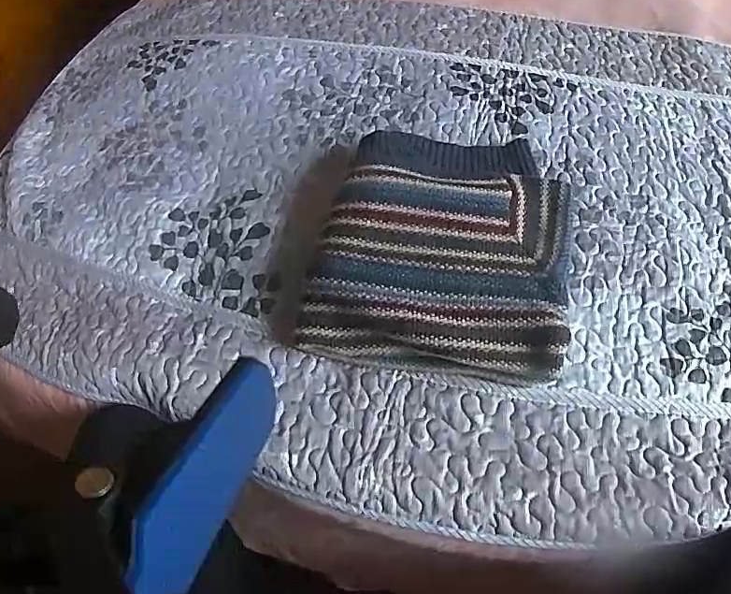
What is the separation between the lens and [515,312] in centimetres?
52.2

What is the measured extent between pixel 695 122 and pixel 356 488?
0.647m

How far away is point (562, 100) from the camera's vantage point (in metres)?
0.739

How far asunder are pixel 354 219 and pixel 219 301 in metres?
0.190

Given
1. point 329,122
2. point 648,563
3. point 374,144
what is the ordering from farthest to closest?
point 329,122 → point 374,144 → point 648,563

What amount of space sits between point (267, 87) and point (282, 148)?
0.480 ft

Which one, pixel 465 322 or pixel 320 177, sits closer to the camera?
pixel 465 322

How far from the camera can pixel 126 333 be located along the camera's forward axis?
2.099 feet

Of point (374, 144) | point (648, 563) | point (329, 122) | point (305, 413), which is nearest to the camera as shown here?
point (648, 563)

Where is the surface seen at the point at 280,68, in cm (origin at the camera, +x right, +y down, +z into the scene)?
(-14.7, -35.2, 86.2)

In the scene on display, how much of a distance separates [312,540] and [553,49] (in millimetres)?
774

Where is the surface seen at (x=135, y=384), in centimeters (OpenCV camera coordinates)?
(-25.8, 10.2, 59.7)

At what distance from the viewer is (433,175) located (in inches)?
24.57

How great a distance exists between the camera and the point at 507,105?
747 millimetres

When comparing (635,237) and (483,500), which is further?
(635,237)

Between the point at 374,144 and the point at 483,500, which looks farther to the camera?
the point at 374,144

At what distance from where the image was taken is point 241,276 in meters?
0.664

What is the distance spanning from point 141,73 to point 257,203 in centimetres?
43.7

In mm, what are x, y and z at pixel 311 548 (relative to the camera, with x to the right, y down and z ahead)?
(-78, 300, 645)

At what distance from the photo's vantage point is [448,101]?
76.5 cm

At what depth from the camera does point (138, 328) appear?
2.107ft

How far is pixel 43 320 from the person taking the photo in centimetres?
67.2

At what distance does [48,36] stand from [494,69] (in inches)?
74.40
